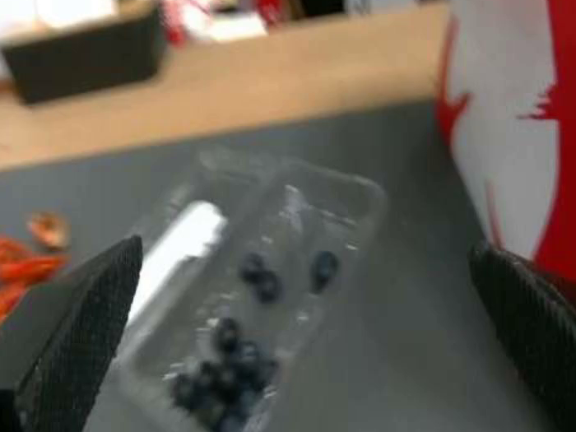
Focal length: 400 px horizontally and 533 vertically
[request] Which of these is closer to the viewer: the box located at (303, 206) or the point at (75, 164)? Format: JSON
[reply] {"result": "box located at (303, 206)"}
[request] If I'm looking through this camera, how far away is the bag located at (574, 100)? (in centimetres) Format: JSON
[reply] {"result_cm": 17.7}
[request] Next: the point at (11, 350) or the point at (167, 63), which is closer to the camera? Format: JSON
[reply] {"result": "point at (11, 350)"}
